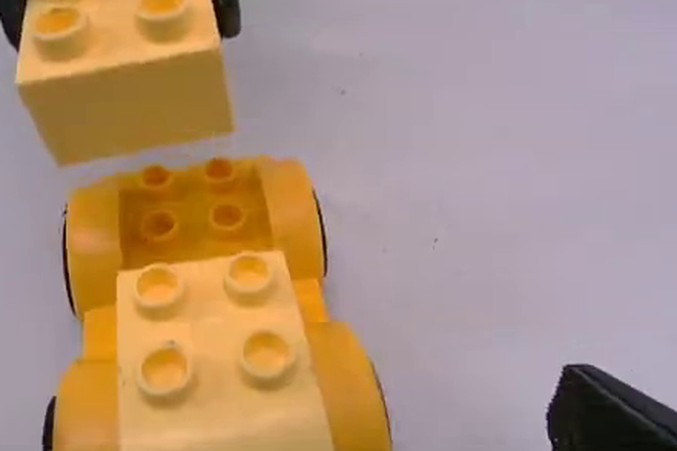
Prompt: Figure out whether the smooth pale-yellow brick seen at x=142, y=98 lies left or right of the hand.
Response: Left, as far as I can tell.

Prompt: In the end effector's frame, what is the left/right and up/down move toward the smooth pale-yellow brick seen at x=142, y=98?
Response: Move the gripper 2.0 cm to the left and 4.3 cm up.

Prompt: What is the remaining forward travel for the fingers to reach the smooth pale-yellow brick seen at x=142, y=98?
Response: It's 2.2 cm.

